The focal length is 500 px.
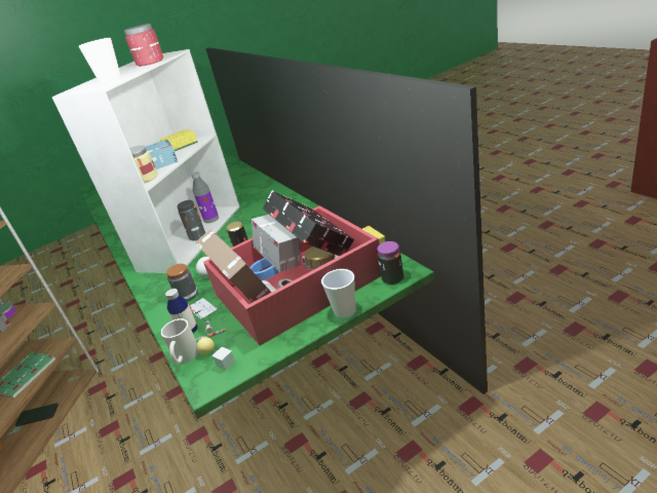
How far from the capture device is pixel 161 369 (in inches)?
85.05

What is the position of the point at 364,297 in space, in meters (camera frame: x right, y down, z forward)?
(0.097, 0.135, 1.329)

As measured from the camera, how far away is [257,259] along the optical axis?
4.909ft

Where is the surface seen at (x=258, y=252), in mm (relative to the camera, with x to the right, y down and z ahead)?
(-209, 17, 1489)

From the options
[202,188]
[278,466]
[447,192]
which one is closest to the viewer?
[447,192]

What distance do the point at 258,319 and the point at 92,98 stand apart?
74.5cm

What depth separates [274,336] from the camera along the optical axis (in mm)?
1260

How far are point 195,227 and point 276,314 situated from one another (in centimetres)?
65.3

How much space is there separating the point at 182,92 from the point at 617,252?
1948 millimetres

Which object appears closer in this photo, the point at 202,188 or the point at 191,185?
the point at 202,188

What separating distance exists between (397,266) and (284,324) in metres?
0.331

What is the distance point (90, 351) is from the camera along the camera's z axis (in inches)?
92.97

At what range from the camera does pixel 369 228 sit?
1.552 m

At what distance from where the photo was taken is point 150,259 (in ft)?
5.323

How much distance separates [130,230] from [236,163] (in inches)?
35.22

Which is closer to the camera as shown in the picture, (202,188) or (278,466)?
(278,466)

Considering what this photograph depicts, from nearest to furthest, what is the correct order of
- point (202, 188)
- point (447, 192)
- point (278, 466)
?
point (447, 192), point (278, 466), point (202, 188)

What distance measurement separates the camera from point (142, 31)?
4.863ft

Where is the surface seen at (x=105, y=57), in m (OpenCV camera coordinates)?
(-0.623, -0.528, 1.392)

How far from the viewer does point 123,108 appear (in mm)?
1622

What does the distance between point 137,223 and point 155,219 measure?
0.078 metres

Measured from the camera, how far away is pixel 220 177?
190.0cm
